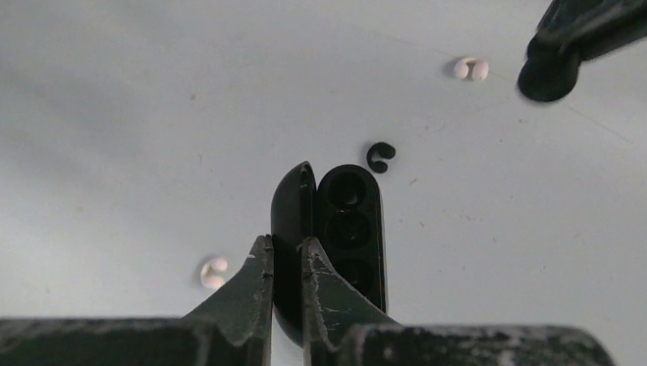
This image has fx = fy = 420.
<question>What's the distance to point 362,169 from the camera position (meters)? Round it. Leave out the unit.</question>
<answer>0.16</answer>
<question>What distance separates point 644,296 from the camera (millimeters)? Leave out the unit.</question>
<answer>363</answer>
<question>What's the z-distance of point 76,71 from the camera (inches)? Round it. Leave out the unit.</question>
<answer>15</answer>
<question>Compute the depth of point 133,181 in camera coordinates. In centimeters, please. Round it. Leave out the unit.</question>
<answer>37</answer>
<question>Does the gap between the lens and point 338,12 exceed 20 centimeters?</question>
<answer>yep</answer>
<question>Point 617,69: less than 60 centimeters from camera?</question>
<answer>yep</answer>
